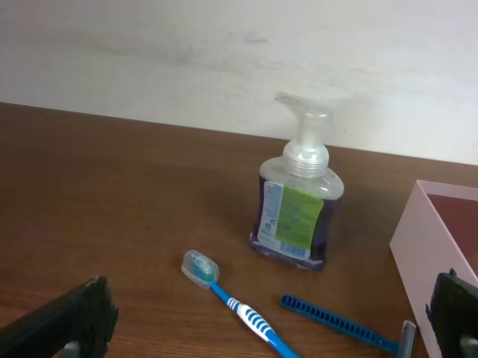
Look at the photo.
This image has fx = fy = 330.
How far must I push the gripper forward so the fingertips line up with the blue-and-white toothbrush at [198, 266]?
16.9 cm.
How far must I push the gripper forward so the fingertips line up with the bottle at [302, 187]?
19.4 cm.
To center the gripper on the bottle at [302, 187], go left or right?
Right.
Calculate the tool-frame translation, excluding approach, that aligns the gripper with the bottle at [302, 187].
Right 2.4 cm, down 6.8 cm.
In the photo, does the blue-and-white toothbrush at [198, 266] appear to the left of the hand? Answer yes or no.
Yes.
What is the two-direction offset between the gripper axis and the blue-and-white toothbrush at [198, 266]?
Left 7.1 cm, down 13.9 cm.
